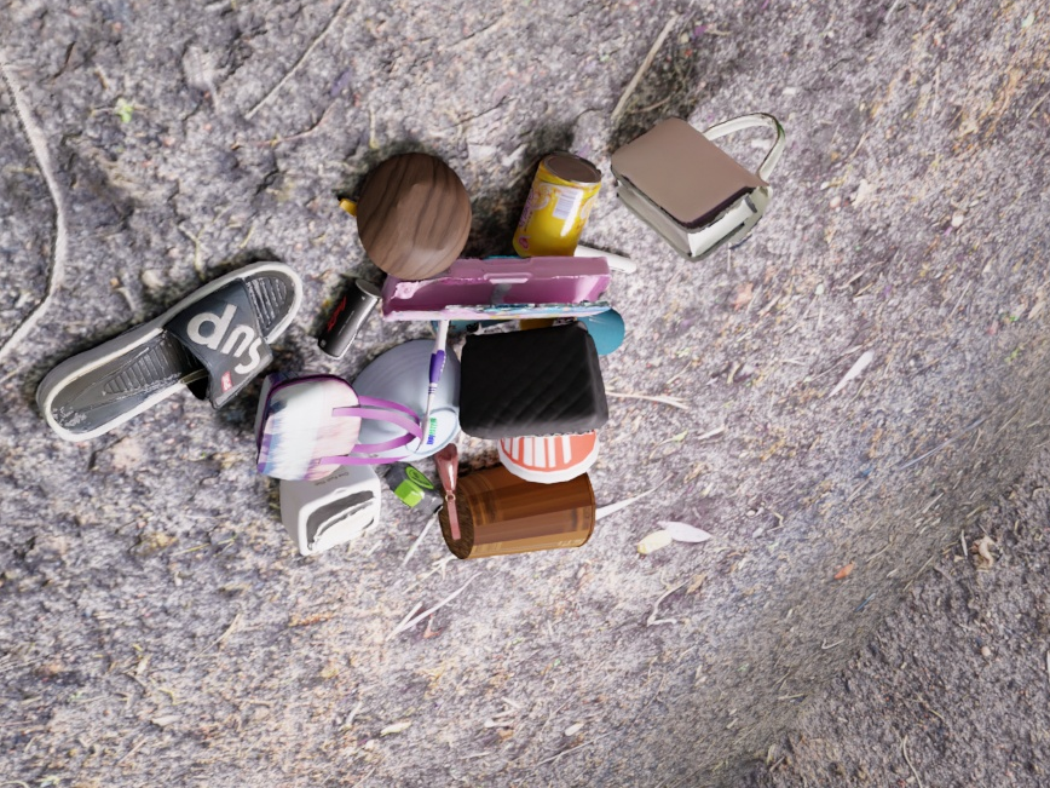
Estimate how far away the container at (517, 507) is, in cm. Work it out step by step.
Opposite edges: (438, 518), (594, 500)
Actual size: about 20.2 cm
Apparent size = sqrt((594 - 438)^2 + (518 - 500)^2) = 157 px
Focal length: about 1110 px
Distance = focal length * actual size / apparent size = 1110 * 20.2 / 157 = 142.8 cm
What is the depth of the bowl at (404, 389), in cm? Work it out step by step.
Opposite edges: (406, 341), (406, 461)
Actual size: about 13.3 cm
Apparent size = 461 - 341 = 120 px
Distance = focal length * actual size / apparent size = 1110 * 13.3 / 120 = 123.0 cm
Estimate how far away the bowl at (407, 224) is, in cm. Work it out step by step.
Opposite edges: (413, 152), (413, 281)
Actual size: about 12.0 cm
Apparent size = 281 - 152 = 129 px
Distance = focal length * actual size / apparent size = 1110 * 12.0 / 129 = 103.3 cm
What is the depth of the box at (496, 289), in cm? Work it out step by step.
Opposite edges: (381, 293), (607, 289)
Actual size: about 23.0 cm
Apparent size = sqrt((607 - 381)^2 + (293 - 289)^2) = 226 px
Distance = focal length * actual size / apparent size = 1110 * 23.0 / 226 = 113.0 cm
